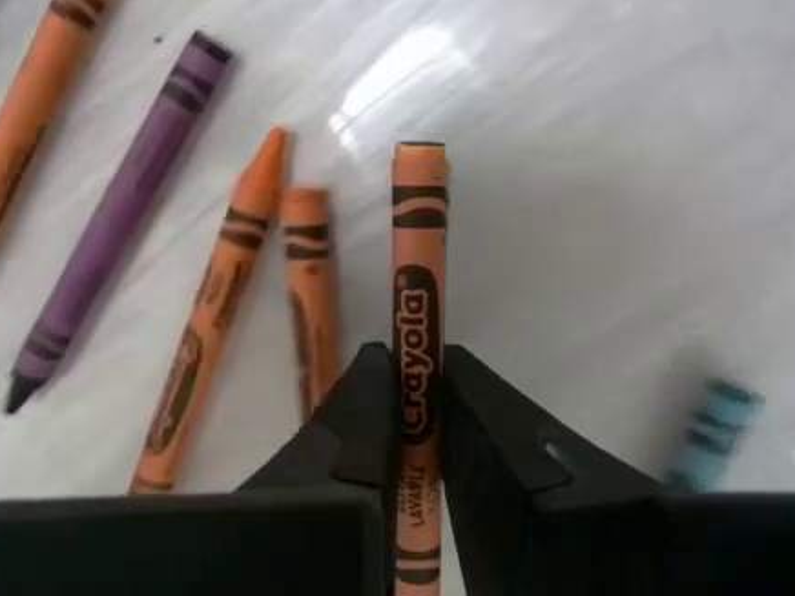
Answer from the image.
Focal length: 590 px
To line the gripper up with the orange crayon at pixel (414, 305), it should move 0.002m left and 0.020m up.
